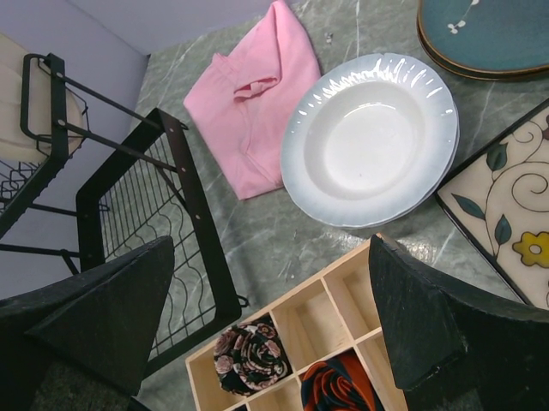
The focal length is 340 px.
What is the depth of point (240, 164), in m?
0.528
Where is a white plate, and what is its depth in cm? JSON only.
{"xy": [371, 141], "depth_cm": 40.7}
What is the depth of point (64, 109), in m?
0.413
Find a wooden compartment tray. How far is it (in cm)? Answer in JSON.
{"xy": [327, 317], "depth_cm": 39.7}
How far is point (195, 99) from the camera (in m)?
0.640
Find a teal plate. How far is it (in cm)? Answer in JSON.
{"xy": [489, 38], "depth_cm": 36.5}
